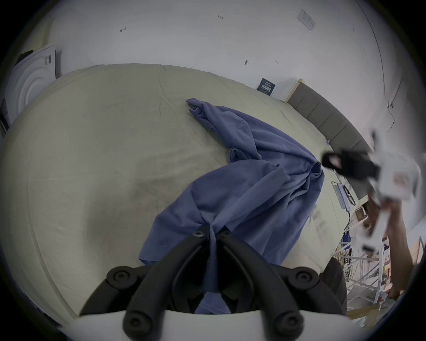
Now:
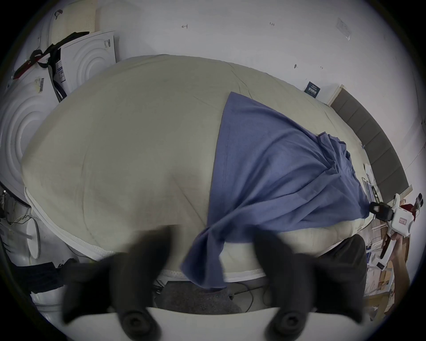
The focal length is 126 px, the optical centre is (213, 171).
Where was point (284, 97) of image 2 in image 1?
[222, 99]
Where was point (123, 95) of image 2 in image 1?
out of view
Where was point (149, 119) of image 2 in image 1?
out of view
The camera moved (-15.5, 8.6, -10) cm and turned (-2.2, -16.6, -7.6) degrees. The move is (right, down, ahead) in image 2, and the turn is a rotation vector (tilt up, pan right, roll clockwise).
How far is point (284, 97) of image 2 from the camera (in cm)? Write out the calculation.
In image 1: (222, 99)
Lens distortion: too large to triangulate
Depth: about 46.4 cm
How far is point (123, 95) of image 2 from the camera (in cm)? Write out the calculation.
In image 1: out of view, so can't triangulate
Depth: about 26.8 cm
